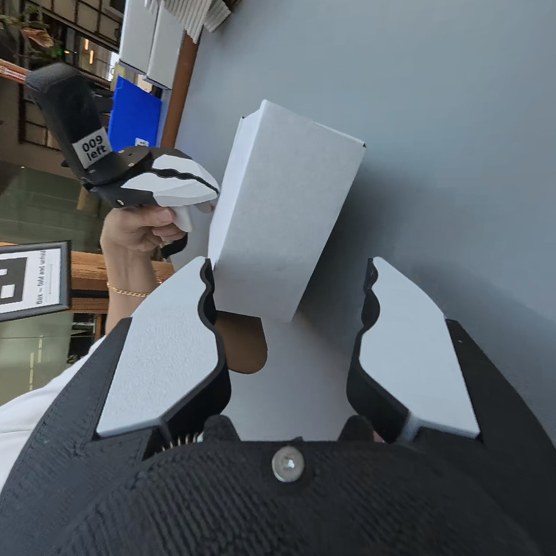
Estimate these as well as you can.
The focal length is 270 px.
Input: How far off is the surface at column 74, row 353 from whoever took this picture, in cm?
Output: ~285.7 centimeters
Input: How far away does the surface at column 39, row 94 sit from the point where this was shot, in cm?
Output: ~22.5 centimeters
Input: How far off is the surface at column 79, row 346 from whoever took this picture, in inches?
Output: ~105.5 inches
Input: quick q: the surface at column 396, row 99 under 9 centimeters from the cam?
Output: no
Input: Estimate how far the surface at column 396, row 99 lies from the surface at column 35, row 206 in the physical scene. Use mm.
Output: ~4902 millimeters
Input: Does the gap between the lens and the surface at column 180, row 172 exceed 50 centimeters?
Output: no
